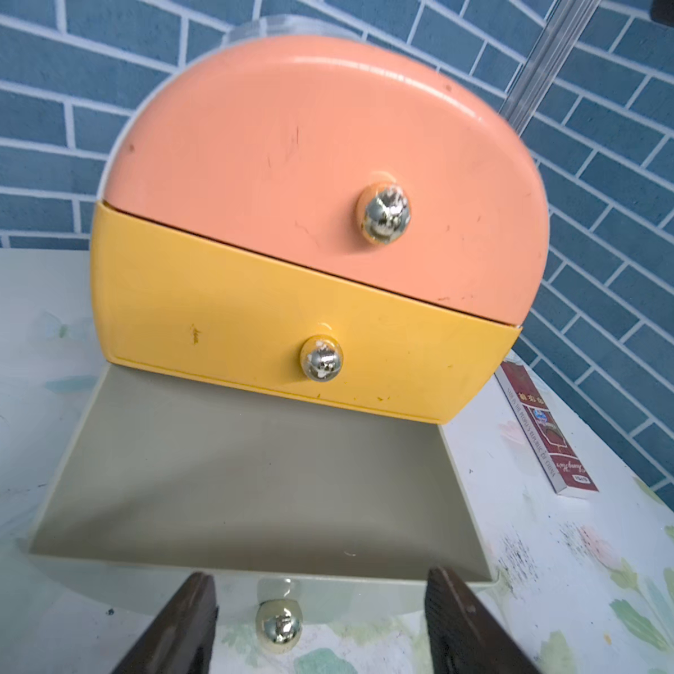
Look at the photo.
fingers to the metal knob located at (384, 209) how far about 10.9 centimetres
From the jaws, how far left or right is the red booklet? 27.1 centimetres to the right
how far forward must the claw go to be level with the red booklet about 27.1 centimetres
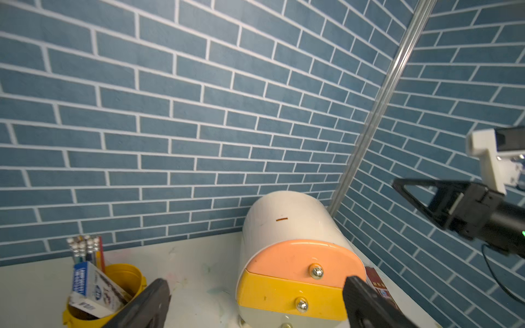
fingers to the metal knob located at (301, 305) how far about 30.4 centimetres
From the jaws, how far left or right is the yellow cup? 24.5 centimetres to the left
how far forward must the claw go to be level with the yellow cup about 16.5 centimetres
